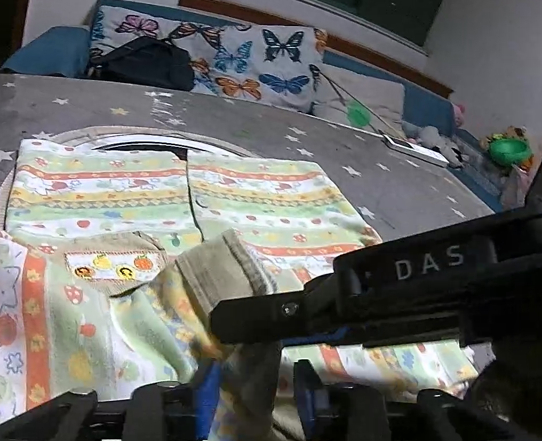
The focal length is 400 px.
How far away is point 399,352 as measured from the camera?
0.835ft

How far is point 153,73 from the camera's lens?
1446 millimetres

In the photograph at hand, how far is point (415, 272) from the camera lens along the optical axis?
0.108 metres

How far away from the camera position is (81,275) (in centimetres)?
22.2

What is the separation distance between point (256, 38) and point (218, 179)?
166.4cm

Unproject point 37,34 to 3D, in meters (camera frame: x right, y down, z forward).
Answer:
(-1.179, -1.008, 1.633)

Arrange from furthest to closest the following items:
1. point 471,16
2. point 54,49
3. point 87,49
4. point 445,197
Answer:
point 471,16, point 87,49, point 54,49, point 445,197

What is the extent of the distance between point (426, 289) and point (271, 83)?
1926 mm

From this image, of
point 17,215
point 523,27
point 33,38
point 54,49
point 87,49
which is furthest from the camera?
point 523,27

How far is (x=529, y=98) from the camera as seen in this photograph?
2.052 meters

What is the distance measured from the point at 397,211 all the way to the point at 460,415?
42.9 cm

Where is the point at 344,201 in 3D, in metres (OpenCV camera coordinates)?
(0.077, -0.021, 0.413)

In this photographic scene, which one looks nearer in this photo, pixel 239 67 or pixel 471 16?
pixel 239 67

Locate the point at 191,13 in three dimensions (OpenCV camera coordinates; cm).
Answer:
(-38.0, -104.1, 176.1)

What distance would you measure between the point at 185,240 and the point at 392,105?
83.68 inches

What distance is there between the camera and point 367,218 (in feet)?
1.419

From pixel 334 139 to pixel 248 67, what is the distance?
134.2 centimetres

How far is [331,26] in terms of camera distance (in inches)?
101.60

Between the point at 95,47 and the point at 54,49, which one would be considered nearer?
the point at 54,49

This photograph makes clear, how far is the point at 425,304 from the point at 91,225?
0.788 feet

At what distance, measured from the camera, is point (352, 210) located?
1.330 ft

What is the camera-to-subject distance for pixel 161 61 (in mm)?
1491

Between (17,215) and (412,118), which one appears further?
(412,118)
